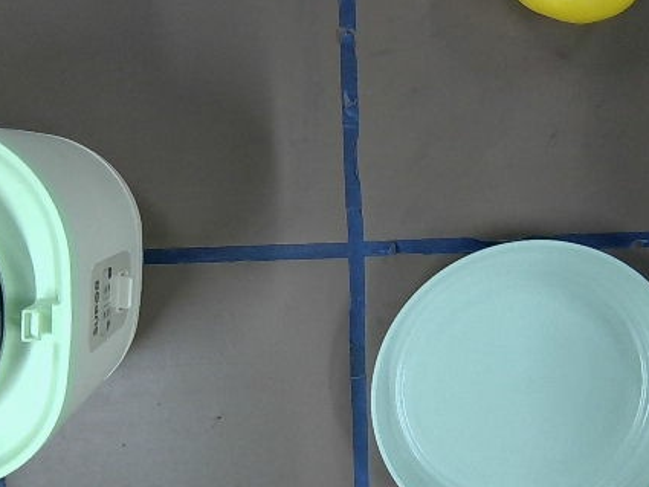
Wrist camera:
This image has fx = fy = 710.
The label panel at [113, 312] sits 368 millimeters from the camera.
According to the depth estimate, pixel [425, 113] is 440 millimeters from the camera.
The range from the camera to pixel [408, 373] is 446 millimeters.
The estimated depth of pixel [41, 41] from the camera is 441 millimeters.
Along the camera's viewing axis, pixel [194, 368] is 465 millimeters out.
